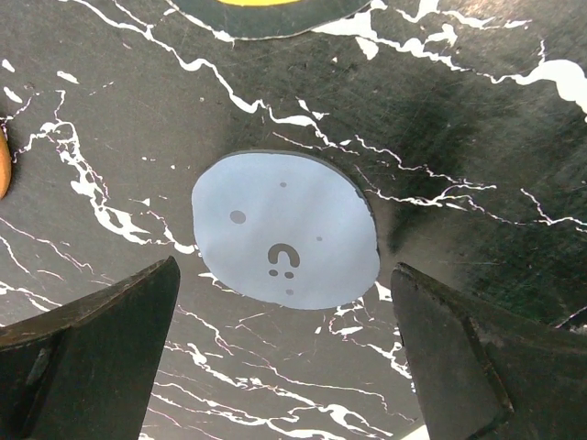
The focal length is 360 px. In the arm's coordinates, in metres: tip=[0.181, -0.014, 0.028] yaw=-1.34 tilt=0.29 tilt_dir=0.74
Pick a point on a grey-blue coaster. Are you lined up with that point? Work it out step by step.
Grey-blue coaster: pixel (284, 226)
Where the gripper would land: (287, 245)
Error right in the picture: about -0.001 m
Error up in the picture: about 0.010 m
Picture right, in the arm's axes = (cos(yaw), sin(yaw)) = (cos(-1.34), sin(-1.34)) = (0.229, -0.973)
Picture up, in the arm's axes = (-sin(yaw), cos(yaw)) = (0.973, 0.229)
Move = error right * picture right + error up * picture up = -0.001 * (0.229, -0.973) + 0.010 * (0.973, 0.229) = (0.010, 0.003) m
Target = tip + move = (0.181, -0.014) + (0.010, 0.003) = (0.191, -0.011) m
Distance to move = sqrt(0.010^2 + 0.003^2) = 0.010 m
Lined up (within 0.02 m)? 0.010 < 0.02, so yes
